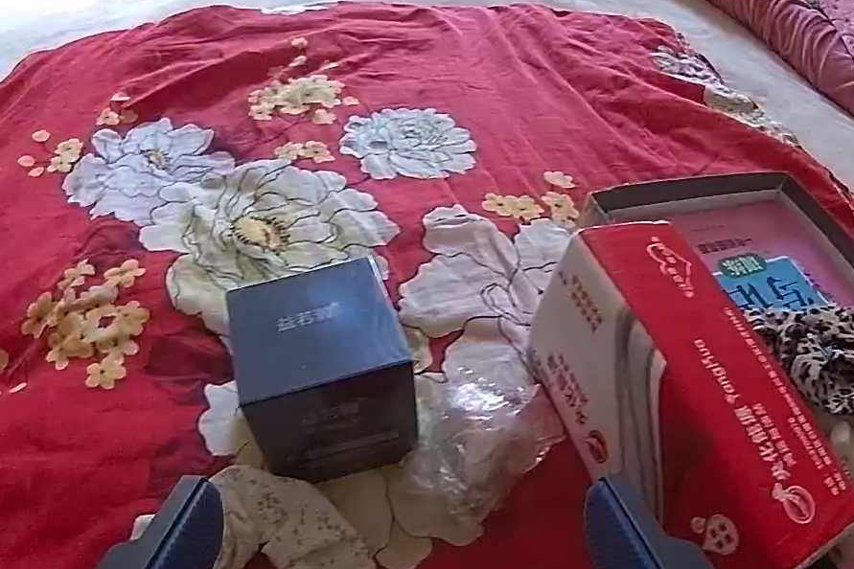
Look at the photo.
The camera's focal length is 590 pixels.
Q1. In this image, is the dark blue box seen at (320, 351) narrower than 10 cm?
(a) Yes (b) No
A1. (a) Yes

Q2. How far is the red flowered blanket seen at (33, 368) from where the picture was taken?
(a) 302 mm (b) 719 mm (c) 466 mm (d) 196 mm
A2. (a) 302 mm

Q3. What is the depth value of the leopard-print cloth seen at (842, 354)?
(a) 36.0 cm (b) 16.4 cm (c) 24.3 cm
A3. (c) 24.3 cm

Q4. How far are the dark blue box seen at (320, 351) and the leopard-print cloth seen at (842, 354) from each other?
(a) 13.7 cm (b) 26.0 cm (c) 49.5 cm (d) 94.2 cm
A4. (b) 26.0 cm

